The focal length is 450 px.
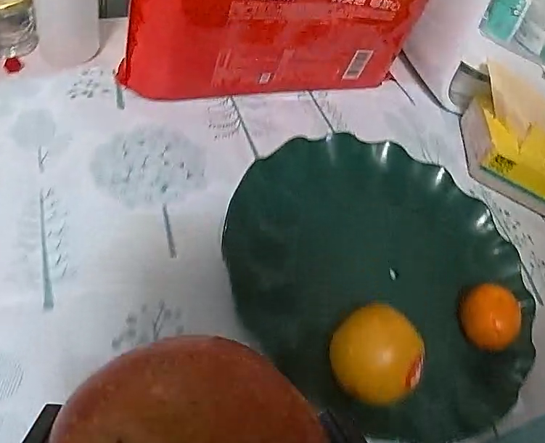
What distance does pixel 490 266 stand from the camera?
1.095 ft

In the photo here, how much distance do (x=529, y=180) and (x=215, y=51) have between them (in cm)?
32.5

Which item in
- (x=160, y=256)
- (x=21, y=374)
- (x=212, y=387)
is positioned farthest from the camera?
(x=160, y=256)

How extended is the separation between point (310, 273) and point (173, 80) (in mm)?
198

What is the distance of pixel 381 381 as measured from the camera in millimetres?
220

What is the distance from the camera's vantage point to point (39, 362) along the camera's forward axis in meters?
0.215

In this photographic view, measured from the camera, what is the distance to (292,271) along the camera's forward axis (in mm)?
287

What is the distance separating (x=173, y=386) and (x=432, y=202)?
0.329 metres

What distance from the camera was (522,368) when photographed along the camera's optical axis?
270mm

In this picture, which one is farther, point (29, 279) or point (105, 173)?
point (105, 173)

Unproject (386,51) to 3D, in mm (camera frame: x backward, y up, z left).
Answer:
(-429, 177, -122)

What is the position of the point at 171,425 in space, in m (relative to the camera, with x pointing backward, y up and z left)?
(-0.069, -0.035, 0.017)

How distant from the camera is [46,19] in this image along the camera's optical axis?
0.350 m

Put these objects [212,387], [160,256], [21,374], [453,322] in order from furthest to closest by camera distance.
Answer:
[453,322], [160,256], [21,374], [212,387]

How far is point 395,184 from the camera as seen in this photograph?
364mm

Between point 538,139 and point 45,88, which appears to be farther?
point 538,139

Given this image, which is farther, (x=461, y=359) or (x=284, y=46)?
(x=284, y=46)

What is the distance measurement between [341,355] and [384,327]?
0.090 ft

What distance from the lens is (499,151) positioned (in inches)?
15.47

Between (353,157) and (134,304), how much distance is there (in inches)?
8.25

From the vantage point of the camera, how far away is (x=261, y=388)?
0.082m

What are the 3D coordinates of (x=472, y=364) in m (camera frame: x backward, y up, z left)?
(-0.280, -0.092, -0.144)

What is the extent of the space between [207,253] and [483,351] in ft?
0.687
